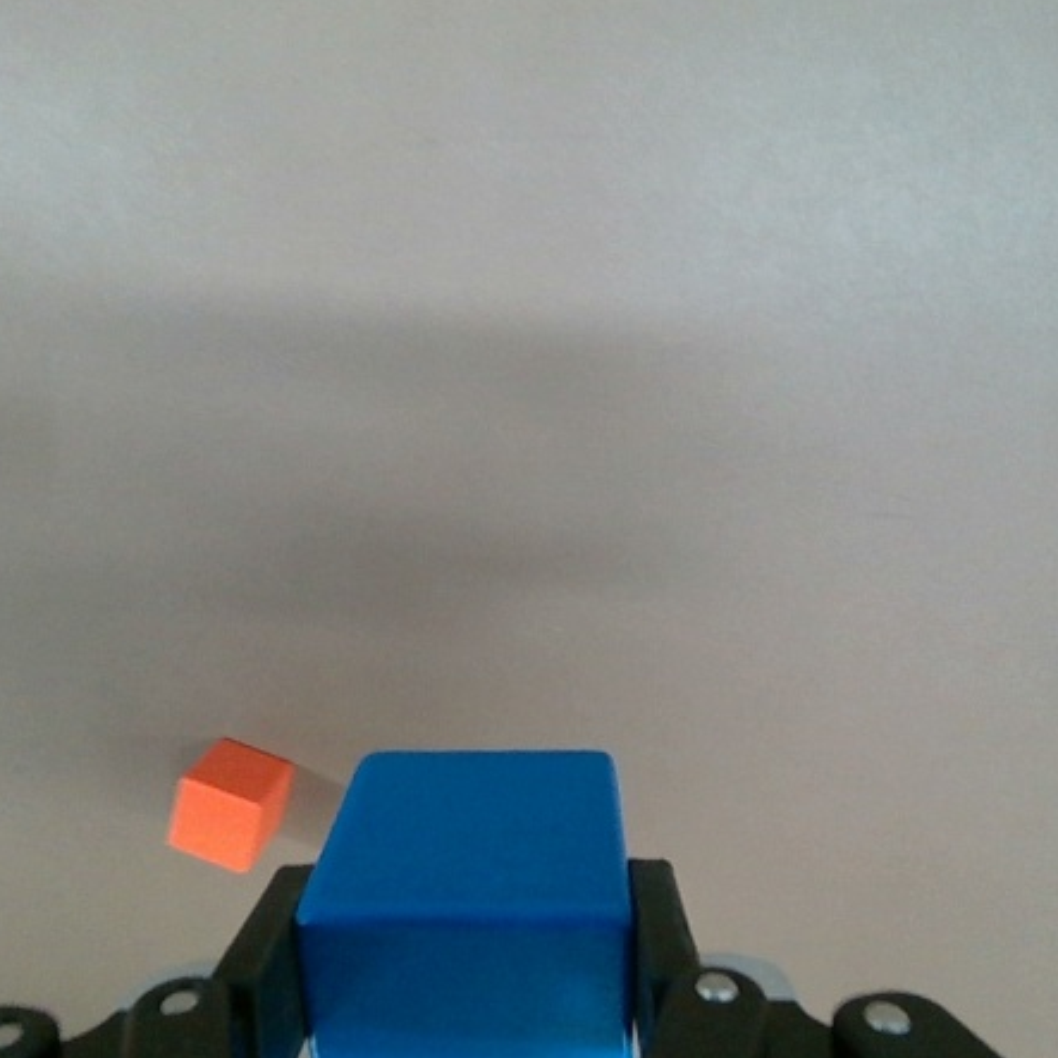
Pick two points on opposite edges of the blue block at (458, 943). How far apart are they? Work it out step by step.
Real span ≈ 4.7 cm
Endpoints: (299, 943), (626, 943)
Span in pixels = 626 - 299 = 327 px
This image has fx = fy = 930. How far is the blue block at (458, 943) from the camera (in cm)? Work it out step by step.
Distance from the camera = focal length * real span / span in pixels = 930 * 4.7 / 327 = 13.4 cm
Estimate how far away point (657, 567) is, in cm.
48.5
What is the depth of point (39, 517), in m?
0.537
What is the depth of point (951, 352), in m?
0.432
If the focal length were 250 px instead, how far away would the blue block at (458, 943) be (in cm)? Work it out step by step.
Distance from the camera = focal length * real span / span in pixels = 250 * 4.7 / 327 = 3.6 cm
